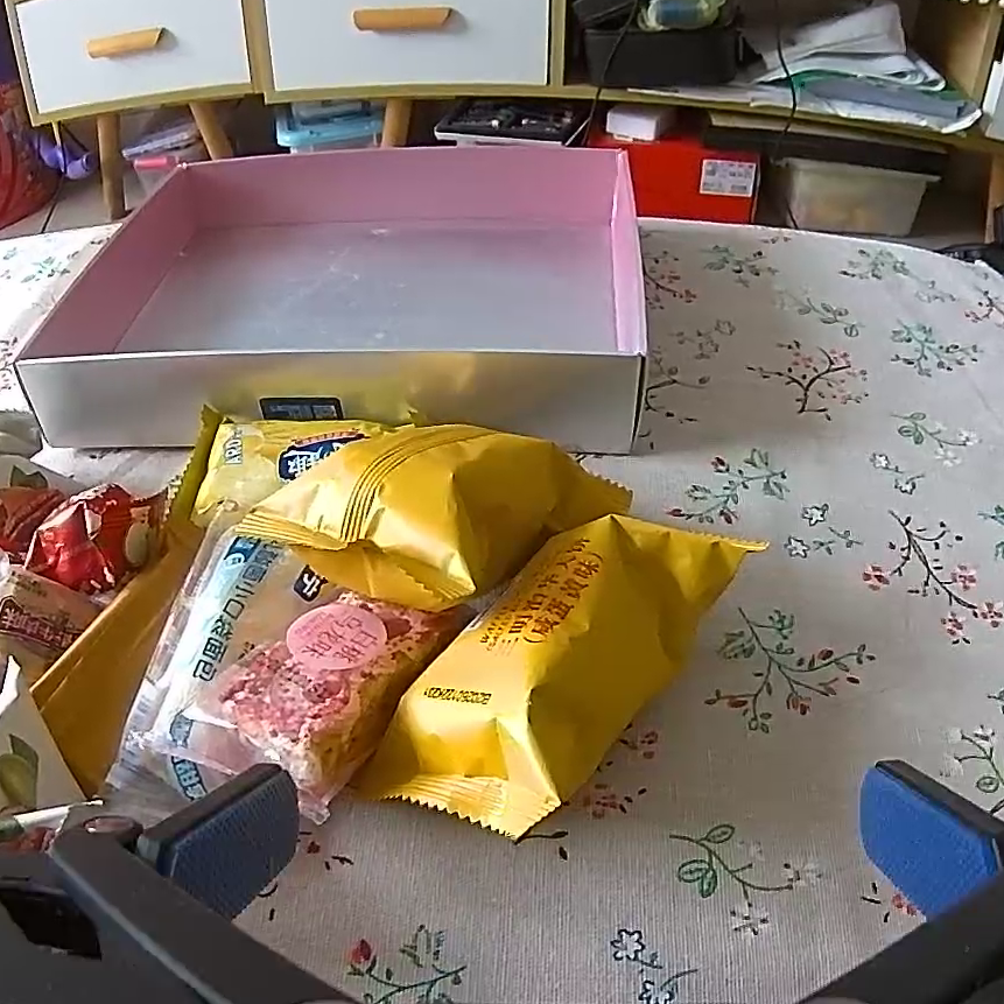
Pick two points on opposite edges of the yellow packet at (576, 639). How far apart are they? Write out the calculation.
Physical size ≈ 9.4 cm
Endpoints: (437, 807), (671, 526)
Size in pixels = √((671 − 437)² + (807 − 526)²) = 366 px
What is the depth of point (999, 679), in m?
0.257
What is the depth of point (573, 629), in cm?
20.4
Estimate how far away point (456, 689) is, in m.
0.204
